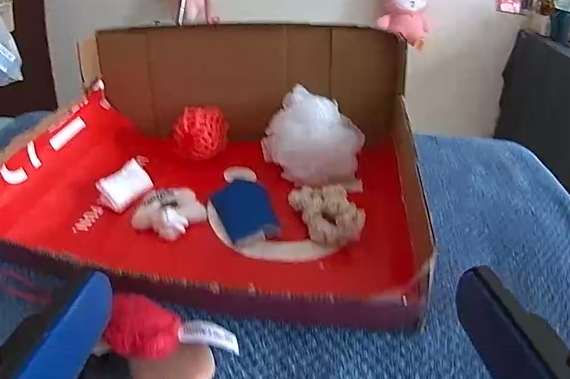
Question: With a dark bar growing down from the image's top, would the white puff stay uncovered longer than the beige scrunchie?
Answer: No.

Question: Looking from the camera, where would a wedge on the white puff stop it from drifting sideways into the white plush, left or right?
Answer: Left.

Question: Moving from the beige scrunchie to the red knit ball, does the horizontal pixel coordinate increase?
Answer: No.

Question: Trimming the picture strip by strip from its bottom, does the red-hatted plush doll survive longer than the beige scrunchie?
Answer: No.

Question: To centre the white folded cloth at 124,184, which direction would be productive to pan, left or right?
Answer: Left.

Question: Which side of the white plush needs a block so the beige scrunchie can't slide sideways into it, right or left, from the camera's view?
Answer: Right.

